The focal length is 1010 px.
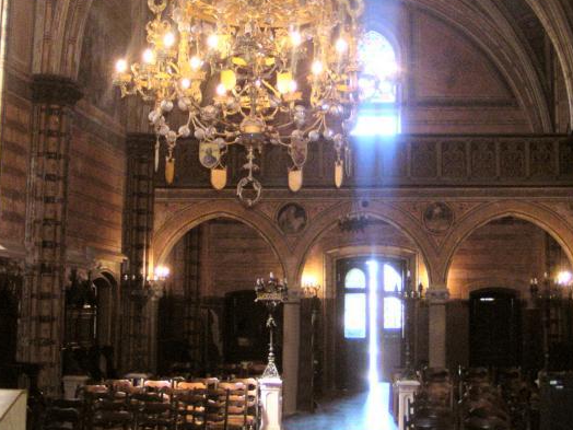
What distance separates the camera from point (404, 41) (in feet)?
101

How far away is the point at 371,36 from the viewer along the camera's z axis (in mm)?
31077

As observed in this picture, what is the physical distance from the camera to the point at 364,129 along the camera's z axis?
30.3 m

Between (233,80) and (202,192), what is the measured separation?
1241 cm

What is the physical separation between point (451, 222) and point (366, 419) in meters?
5.30

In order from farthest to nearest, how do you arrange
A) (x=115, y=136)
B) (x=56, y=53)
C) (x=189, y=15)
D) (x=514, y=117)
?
(x=514, y=117), (x=115, y=136), (x=56, y=53), (x=189, y=15)

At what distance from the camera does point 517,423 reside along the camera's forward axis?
14308 millimetres

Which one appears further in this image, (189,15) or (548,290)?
(548,290)

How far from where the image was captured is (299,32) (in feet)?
44.0

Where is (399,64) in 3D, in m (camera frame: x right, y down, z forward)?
(3.42, -4.57, 30.37)

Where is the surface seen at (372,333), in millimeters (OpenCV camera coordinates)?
(2752, 3779, 32521)

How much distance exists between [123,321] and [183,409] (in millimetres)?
9837

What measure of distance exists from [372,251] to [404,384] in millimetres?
12411

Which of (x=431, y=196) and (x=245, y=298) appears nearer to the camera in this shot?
(x=431, y=196)

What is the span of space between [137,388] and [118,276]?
337 inches

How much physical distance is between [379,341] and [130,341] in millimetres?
10654

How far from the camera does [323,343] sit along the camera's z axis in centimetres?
3025

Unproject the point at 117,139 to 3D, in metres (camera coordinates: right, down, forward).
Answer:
(-4.07, -1.82, 24.40)

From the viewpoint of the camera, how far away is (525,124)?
2977 centimetres

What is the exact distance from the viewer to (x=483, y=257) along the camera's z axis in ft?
98.6

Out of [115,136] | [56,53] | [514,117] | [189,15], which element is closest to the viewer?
[189,15]

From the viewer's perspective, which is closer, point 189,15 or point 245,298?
point 189,15
